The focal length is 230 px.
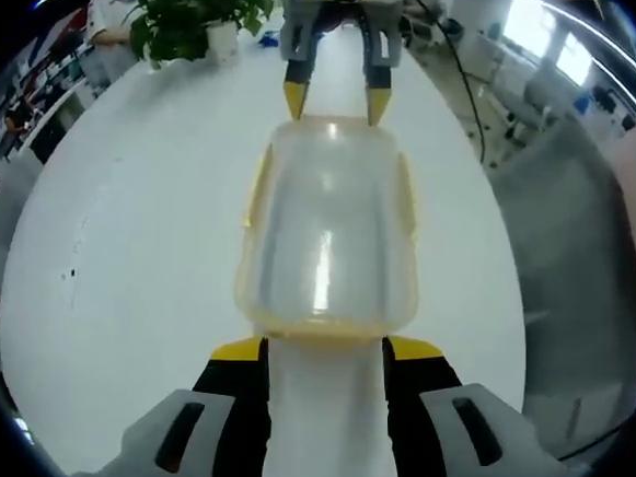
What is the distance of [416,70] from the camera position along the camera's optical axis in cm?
42.6

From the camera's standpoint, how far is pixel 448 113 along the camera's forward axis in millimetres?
339

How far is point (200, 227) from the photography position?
222 millimetres

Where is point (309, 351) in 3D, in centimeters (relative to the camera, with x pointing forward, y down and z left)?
(17.4, 9.2, 0.8)

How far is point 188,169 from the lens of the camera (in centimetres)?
25.9

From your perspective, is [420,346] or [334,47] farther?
[334,47]

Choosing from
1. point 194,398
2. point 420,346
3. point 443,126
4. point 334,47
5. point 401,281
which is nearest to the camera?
point 194,398

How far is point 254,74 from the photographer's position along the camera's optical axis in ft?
1.25

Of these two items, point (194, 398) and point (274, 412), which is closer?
point (194, 398)

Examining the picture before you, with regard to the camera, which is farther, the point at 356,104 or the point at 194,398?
the point at 356,104

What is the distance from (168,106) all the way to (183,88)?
0.08 metres

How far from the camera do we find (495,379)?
0.15 metres

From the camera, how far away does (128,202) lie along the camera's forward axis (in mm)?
236

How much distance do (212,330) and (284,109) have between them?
0.31 metres

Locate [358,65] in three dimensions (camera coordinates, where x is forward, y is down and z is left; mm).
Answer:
(411, -389, -89)

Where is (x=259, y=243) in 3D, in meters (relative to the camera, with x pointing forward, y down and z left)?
(0.213, 0.005, 0.054)

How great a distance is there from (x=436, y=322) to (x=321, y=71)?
0.47 metres

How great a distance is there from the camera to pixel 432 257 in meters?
0.21

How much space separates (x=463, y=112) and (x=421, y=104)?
1.89m

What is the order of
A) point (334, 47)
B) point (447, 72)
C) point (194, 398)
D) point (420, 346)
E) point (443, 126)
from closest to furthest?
point (194, 398) < point (420, 346) < point (443, 126) < point (334, 47) < point (447, 72)

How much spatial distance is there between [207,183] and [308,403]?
9.87 inches

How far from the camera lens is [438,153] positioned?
281mm

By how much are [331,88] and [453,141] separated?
0.23 metres
